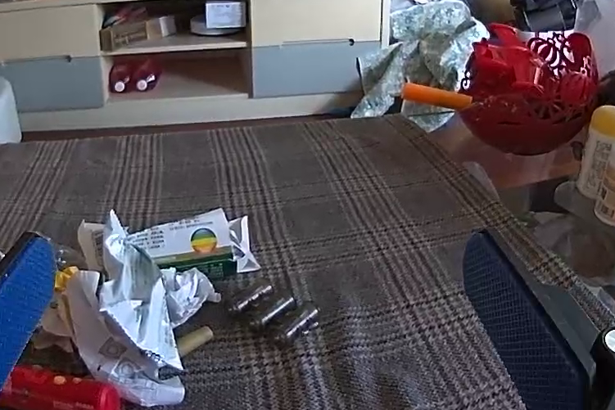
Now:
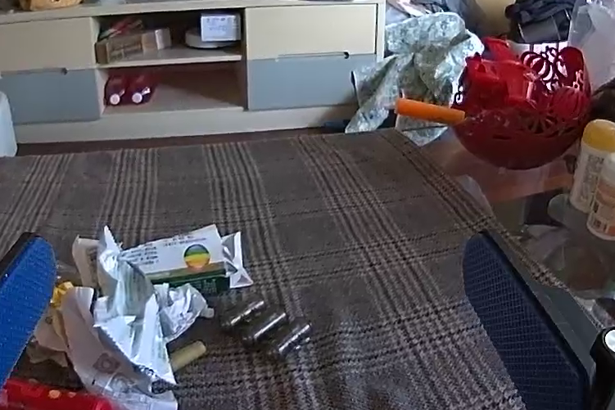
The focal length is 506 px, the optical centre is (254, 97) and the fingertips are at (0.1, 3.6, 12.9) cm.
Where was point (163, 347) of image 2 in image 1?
[170, 332]
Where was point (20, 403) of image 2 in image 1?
[25, 389]
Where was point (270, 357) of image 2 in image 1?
[278, 342]
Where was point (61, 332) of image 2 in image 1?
[67, 317]
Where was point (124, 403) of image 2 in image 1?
[130, 389]
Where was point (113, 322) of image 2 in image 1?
[119, 306]
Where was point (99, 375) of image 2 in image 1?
[105, 360]
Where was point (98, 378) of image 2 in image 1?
[104, 363]
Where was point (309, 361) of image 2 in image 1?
[317, 346]
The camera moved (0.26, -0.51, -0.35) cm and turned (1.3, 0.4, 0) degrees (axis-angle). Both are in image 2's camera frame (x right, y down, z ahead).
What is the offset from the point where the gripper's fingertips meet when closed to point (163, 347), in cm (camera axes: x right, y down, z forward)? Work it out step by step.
Match in image 1: (170, 332)
Lens distortion: too large to triangulate
Depth ≈ 29.6 cm
Right of the camera ≈ -5.9 cm
Down from the camera ≈ 16.2 cm
Offset = (right, down, depth) − fingertips = (-5.9, 16.2, 29.6) − (0.1, 3.6, 12.9) = (-6.0, 12.6, 16.7) cm
Would the fingertips close on that exact spot? no
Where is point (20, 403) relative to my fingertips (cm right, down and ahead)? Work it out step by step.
Match in image 1: (25, 389)
Lens distortion: too large to triangulate
Depth ≈ 24.3 cm
Right of the camera ≈ -14.3 cm
Down from the camera ≈ 18.7 cm
Offset = (right, down, depth) − fingertips = (-14.3, 18.7, 24.3) − (0.1, 3.6, 12.9) = (-14.4, 15.1, 11.4) cm
Would the fingertips close on that exact spot? no
